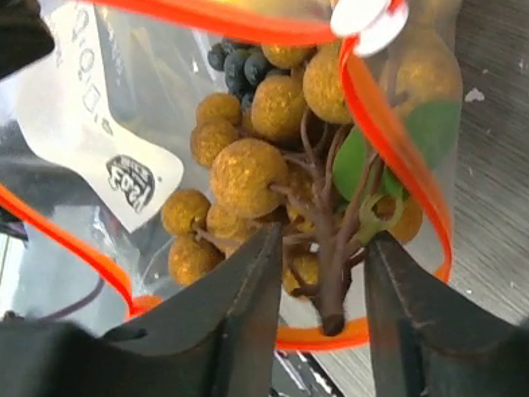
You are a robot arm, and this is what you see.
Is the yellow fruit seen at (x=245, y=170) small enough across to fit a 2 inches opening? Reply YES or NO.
YES
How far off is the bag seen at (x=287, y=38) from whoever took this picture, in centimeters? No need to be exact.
13 centimeters
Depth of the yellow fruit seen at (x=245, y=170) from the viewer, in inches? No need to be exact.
7 inches
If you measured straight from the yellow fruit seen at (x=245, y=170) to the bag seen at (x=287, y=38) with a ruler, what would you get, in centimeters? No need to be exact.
6 centimeters
